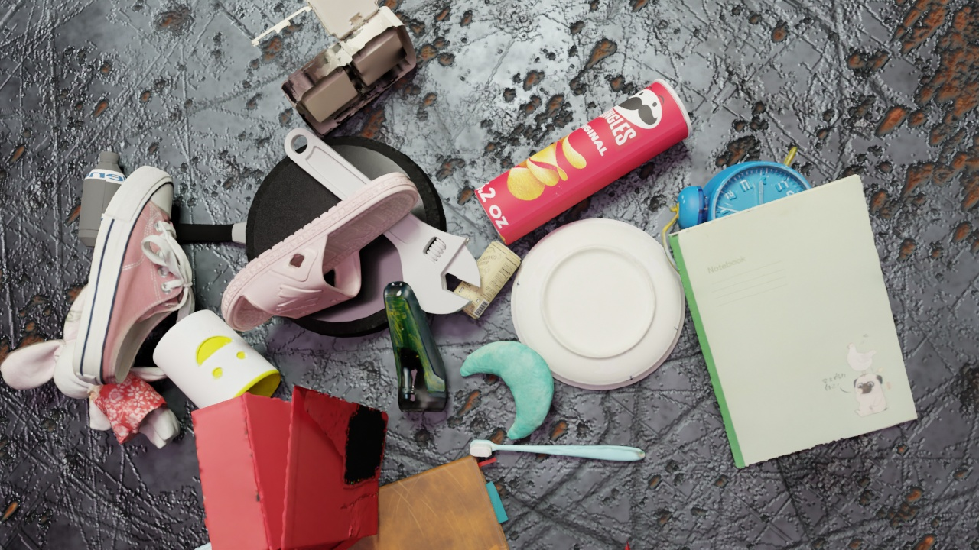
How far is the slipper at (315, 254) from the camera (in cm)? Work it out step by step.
Edges: (227, 324), (419, 194)
Real size across the view ≈ 22.9 cm
Size in the image = √((419 − 227)² + (324 − 194)²) = 232 px
Focal length ≈ 700 px
Depth = focal length × real size ÷ size in the image = 700 × 22.9 ÷ 232 = 69.1 cm
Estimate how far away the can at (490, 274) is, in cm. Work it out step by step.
Edges: (510, 250), (462, 311)
Real size across the view ≈ 8.2 cm
Size in the image = √((510 − 462)² + (311 − 250)²) = 78 px
Depth = focal length × real size ÷ size in the image = 700 × 8.2 ÷ 78 = 73.6 cm
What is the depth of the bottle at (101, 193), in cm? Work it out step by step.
Edges: (116, 153), (78, 237)
Real size across the view ≈ 10.5 cm
Size in the image = √((116 − 78)² + (237 − 153)²) = 92 px
Depth = focal length × real size ÷ size in the image = 700 × 10.5 ÷ 92 = 79.9 cm
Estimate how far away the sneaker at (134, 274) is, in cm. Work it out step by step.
Edges: (153, 166), (117, 383)
Real size across the view ≈ 23.1 cm
Size in the image = √((153 − 117)² + (383 − 166)²) = 220 px
Depth = focal length × real size ÷ size in the image = 700 × 23.1 ÷ 220 = 73.5 cm
